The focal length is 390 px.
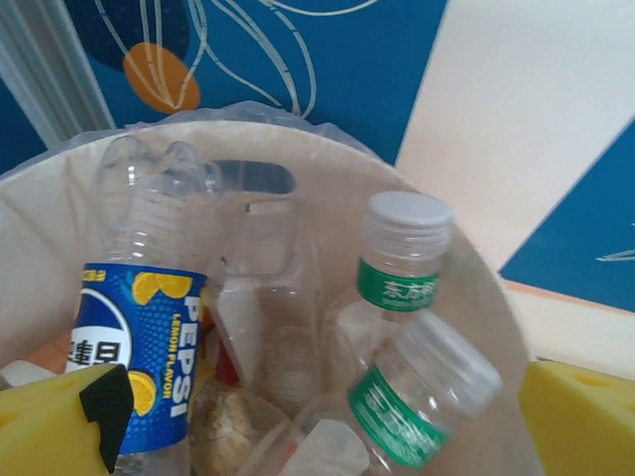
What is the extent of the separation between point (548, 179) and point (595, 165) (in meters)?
0.029

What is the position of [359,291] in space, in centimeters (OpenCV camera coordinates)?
(2.0, 2.6, 19.3)

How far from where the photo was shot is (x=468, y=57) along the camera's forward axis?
0.223 meters

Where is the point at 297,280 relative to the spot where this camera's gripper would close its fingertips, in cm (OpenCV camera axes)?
(-1.3, -1.2, 11.6)

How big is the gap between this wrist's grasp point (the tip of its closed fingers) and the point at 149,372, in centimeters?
10.6

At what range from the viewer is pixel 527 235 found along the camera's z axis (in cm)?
32.2

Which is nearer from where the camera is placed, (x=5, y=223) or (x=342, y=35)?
(x=5, y=223)

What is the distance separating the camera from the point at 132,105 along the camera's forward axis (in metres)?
0.324

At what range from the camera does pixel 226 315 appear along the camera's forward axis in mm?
204

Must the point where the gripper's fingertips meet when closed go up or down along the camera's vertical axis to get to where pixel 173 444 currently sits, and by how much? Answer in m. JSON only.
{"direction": "down", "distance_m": 0.059}

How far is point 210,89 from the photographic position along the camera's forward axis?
0.951ft

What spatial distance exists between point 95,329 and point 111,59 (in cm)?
22.4

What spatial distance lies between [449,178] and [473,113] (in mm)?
58

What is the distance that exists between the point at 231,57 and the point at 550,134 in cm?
21.5

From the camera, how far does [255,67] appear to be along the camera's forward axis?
266 mm

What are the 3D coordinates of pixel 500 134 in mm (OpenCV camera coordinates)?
(121, -68, 256)

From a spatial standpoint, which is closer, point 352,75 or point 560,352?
point 352,75

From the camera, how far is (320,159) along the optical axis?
0.734ft

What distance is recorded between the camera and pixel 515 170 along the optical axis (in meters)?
0.275

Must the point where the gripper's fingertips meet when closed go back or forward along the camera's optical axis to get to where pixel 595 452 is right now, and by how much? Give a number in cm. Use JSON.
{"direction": "back", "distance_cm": 2.4}

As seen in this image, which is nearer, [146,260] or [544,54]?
[146,260]

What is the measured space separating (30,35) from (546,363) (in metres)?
0.349

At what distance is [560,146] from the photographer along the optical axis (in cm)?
25.1

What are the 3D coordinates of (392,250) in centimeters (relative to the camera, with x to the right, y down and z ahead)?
(3.3, 0.6, 17.5)

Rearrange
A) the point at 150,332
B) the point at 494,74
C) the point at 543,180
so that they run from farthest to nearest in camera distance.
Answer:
the point at 543,180, the point at 494,74, the point at 150,332

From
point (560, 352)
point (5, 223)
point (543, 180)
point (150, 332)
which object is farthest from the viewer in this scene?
point (560, 352)

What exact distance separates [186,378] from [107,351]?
0.037 m
